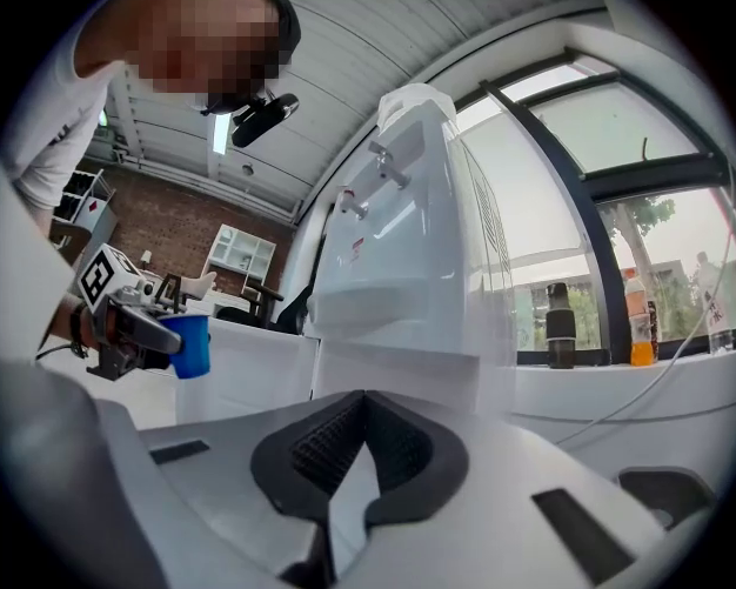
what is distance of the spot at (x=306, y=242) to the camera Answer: 2.50m
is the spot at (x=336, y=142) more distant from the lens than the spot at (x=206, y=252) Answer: no
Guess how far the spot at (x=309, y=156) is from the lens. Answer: 2.24m
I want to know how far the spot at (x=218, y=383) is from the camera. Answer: 0.29m
